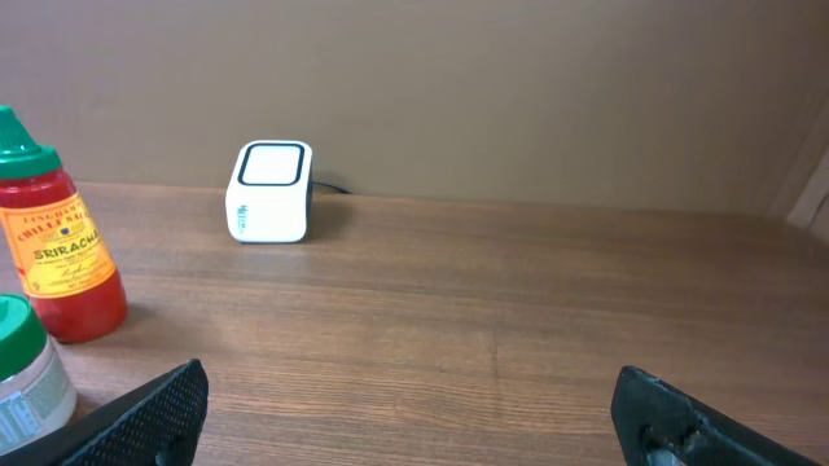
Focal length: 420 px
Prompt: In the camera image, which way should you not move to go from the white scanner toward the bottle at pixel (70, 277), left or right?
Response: right

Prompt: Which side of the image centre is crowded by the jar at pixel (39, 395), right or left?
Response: left

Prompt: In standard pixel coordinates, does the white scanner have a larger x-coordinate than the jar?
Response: yes

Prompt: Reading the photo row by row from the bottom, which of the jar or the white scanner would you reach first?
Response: the jar

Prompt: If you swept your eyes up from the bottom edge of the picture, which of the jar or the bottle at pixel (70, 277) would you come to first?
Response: the jar

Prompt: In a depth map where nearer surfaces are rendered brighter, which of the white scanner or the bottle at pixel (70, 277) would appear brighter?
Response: the bottle

